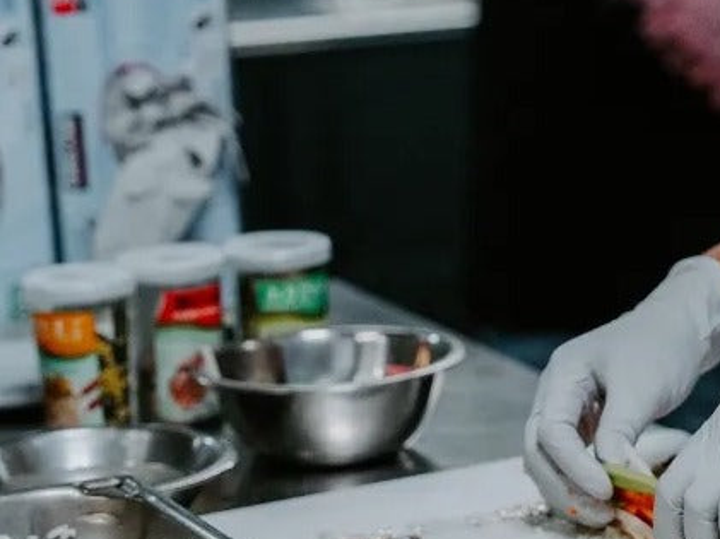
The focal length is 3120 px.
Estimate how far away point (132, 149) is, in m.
2.28
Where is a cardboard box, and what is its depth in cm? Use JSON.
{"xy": [137, 100], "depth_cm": 226.5}
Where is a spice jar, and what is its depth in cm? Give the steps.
Location: (175, 327)
Endpoints: (173, 421), (177, 243)
Size in the image = √((177 − 173)² + (421 − 243)²) = 178 px
Real size ≈ 12.3 cm
Depth = focal length × real size ÷ size in the image = 3120 × 12.3 ÷ 178 = 215.6 cm
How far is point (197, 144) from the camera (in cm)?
229.7
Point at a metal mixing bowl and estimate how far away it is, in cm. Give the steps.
Location: (330, 390)
Endpoints: (221, 401), (464, 356)
Size in the image = √((464 − 221)² + (401 − 356)²) = 247 px
Real size ≈ 16.4 cm
Depth = focal length × real size ÷ size in the image = 3120 × 16.4 ÷ 247 = 207.2 cm
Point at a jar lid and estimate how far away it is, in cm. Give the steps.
Location: (74, 284)
Endpoints: (21, 290), (132, 279)
Size in the image = √((132 − 21)² + (290 − 279)²) = 112 px
Real size ≈ 7.5 cm
Depth = focal length × real size ÷ size in the image = 3120 × 7.5 ÷ 112 = 208.9 cm
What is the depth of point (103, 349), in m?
2.12
